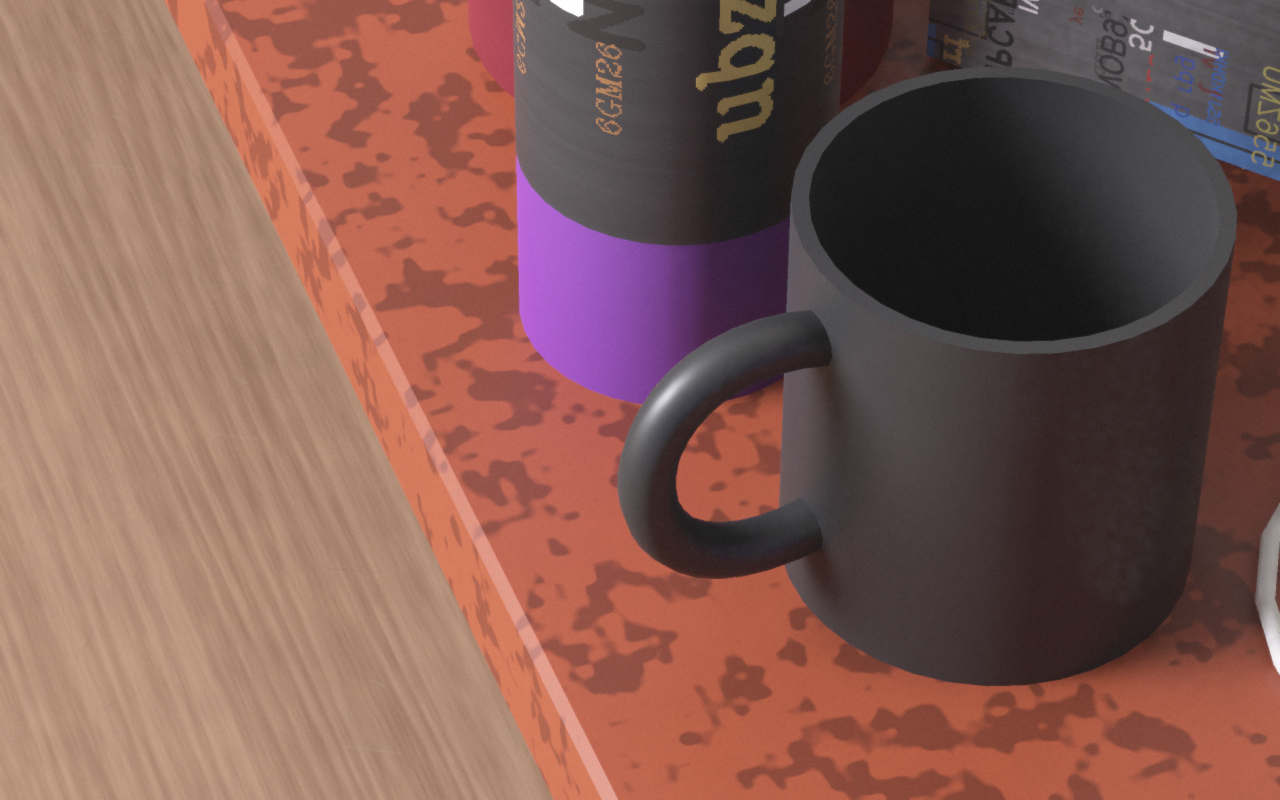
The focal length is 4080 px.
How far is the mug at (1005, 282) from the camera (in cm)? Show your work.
Real span ≈ 10.8 cm
Edge pixels: (848, 642), (1094, 81)
Apparent span = √((1094 - 848)² + (642 - 81)²) = 613 px
Distance from the camera = focal length × real span / apparent span = 4080 × 10.8 / 613 = 71.9 cm
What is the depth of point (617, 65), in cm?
71.3
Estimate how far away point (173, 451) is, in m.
1.781
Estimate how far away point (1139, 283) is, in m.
0.729
